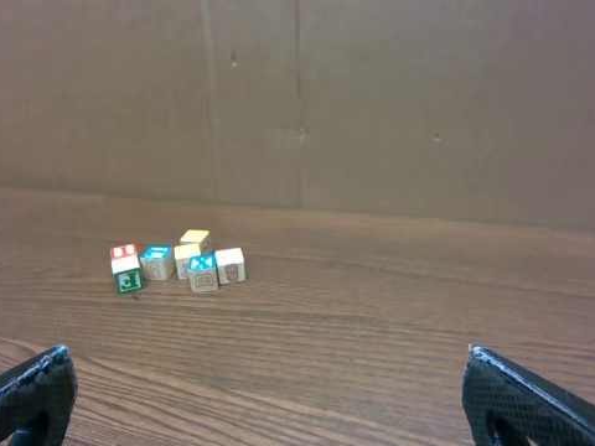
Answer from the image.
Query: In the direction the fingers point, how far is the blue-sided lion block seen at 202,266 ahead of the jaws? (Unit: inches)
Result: 12.4
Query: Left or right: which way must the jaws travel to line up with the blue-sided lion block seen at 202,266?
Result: left
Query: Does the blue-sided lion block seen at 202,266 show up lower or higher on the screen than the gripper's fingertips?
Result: higher
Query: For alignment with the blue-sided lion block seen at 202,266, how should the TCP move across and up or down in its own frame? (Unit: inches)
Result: left by 2.9; down by 6.4
